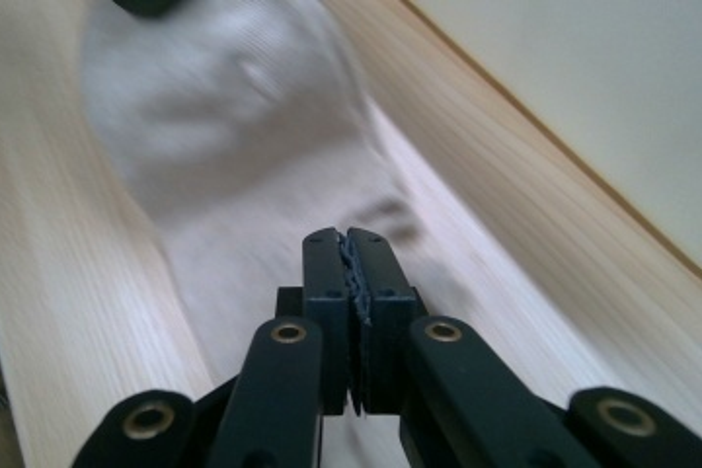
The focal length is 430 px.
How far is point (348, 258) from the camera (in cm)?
8.3
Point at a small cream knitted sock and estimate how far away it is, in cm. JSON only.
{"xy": [227, 108], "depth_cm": 17.9}
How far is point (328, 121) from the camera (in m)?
0.174
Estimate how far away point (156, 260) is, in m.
0.156
